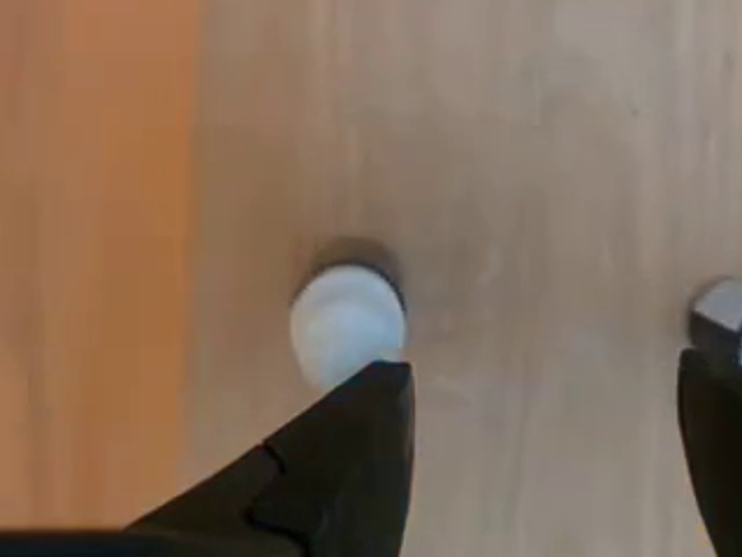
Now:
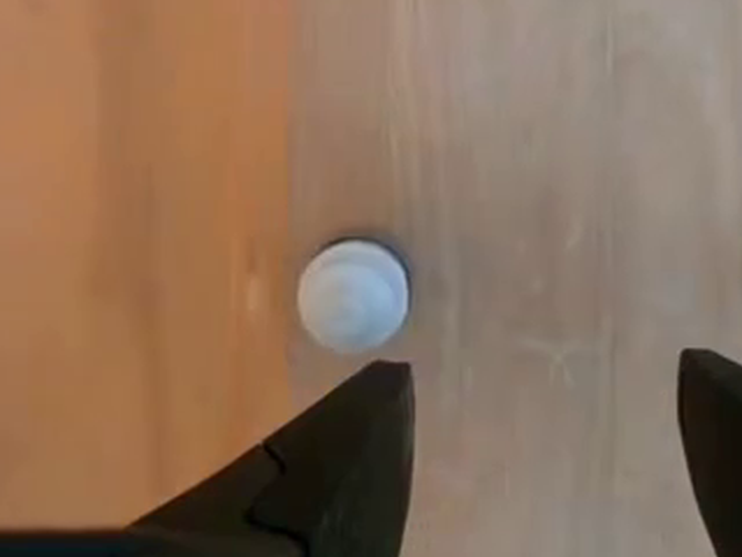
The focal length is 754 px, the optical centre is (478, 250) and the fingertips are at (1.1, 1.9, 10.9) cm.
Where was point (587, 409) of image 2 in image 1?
[495, 450]
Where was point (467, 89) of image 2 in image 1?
[387, 112]
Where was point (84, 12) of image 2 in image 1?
out of view
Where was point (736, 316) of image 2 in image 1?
[650, 364]
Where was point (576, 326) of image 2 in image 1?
[488, 366]
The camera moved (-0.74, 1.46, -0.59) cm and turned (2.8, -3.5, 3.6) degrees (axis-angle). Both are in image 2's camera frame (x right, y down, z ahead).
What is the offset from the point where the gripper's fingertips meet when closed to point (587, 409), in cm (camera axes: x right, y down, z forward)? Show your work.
In image 1: (495, 450)
Lens distortion: small
With the camera's turn undone = (495, 450) rotated by (-2.8, 3.5, -3.6) degrees = (556, 488)
Shift in y = 488 − 409 = 79 px
Pixels from centre = 488 − 250 = 238 px
Depth = (focal length × move down − pixels from centre × move ahead) / shift = (754 × 1.46 − 238 × (-0.59)) / 79 = (1100.84 − (-140.42)) / 79 = 1241.26 / 79 = 15.7 cm
Right of the camera = (x − centre x) × depth / focal length = (587 − 478) × 15.7 / 754 = 2.3 cm
Down from the camera = (y − centre y) × depth / focal length = (409 − 250) × 15.7 / 754 = 3.3 cm
Offset = (right, down, depth) − fingertips = (2.3, 3.3, 15.7) − (1.1, 1.9, 10.9) = (1.2, 1.4, 4.8) cm
Between the fingers? no
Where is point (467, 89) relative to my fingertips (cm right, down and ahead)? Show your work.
In image 1: (387, 112)
Lens distortion: small
With the camera's turn undone = (387, 112) rotated by (-2.8, 3.5, -3.6) degrees = (427, 155)
Shift in y = 155 − 89 = 66 px
Pixels from centre = 155 − 250 = -95 px
Depth = (focal length × move down − pixels from centre × move ahead) / shift = (754 × 1.46 − (-95) × (-0.59)) / 66 = (1100.84 − 56.05) / 66 = 1044.79 / 66 = 15.8 cm
Right of the camera = (x − centre x) × depth / focal length = (467 − 478) × 15.8 / 754 = -0.2 cm
Down from the camera = (y − centre y) × depth / focal length = (89 − 250) × 15.8 / 754 = -3.4 cm
Offset = (right, down, depth) − fingertips = (-0.2, -3.4, 15.8) − (1.1, 1.9, 10.9) = (-1.3, -5.3, 4.9) cm
Between the fingers? no
